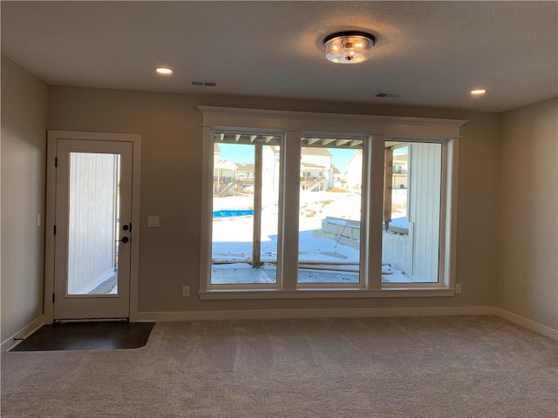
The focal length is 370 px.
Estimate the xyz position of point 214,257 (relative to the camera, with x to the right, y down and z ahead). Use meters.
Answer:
(-0.76, 0.57, 4.37)

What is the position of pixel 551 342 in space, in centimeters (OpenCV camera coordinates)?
(271, 133, 372)

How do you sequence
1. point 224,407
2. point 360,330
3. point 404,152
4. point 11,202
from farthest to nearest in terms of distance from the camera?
point 404,152
point 360,330
point 11,202
point 224,407

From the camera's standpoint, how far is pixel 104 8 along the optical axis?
2.27 metres

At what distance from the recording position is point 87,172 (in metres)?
4.07

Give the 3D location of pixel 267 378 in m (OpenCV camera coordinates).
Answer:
(-0.09, 1.28, 2.82)

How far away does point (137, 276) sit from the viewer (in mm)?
4090

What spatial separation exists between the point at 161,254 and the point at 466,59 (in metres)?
3.46

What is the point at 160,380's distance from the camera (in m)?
2.75

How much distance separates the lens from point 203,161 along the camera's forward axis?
416cm

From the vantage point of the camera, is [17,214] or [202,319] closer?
[17,214]

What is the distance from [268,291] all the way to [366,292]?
117cm

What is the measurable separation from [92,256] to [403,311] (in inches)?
144

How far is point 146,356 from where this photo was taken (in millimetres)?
3160

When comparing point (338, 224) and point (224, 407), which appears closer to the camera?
point (224, 407)

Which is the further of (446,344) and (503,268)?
(503,268)

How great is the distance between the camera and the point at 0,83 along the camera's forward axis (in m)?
3.01

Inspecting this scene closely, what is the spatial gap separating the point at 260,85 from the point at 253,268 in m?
2.07

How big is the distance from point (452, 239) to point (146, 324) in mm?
3667

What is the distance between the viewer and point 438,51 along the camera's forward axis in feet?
9.25

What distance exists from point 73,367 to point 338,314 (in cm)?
275

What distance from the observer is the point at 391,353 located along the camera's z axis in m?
3.35

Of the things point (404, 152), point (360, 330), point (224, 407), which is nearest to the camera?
point (224, 407)
